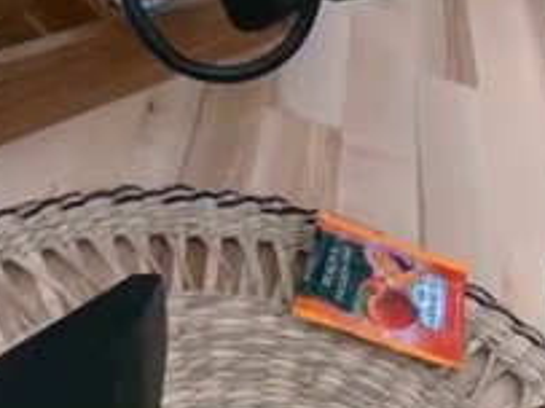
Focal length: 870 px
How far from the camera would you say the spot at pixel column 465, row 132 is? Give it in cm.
50.8cm.

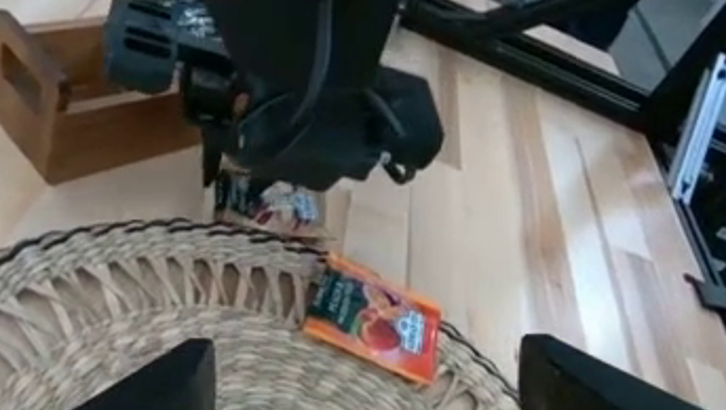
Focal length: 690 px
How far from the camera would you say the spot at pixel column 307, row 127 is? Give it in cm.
29.0cm.

